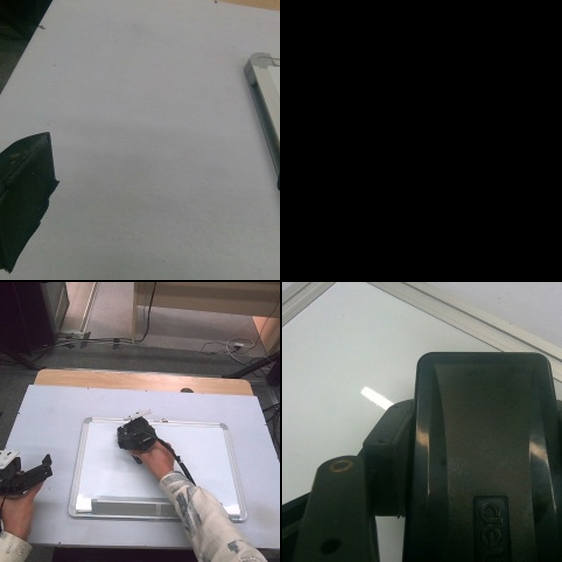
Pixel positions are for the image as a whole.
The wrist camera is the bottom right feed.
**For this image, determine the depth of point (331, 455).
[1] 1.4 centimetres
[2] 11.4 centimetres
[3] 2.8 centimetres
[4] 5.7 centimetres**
[2] 11.4 centimetres

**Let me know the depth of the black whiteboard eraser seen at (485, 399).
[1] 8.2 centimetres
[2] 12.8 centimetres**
[1] 8.2 centimetres

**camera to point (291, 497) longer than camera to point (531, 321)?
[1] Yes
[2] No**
[2] No

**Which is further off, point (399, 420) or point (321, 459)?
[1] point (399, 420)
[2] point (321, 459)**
[2] point (321, 459)

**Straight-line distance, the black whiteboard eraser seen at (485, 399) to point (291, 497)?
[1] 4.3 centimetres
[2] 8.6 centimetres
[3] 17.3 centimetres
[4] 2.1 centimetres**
[2] 8.6 centimetres

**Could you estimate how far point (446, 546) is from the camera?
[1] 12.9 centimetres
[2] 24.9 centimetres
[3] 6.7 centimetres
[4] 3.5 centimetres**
[3] 6.7 centimetres

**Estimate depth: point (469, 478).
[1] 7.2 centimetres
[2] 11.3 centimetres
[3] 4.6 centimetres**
[1] 7.2 centimetres

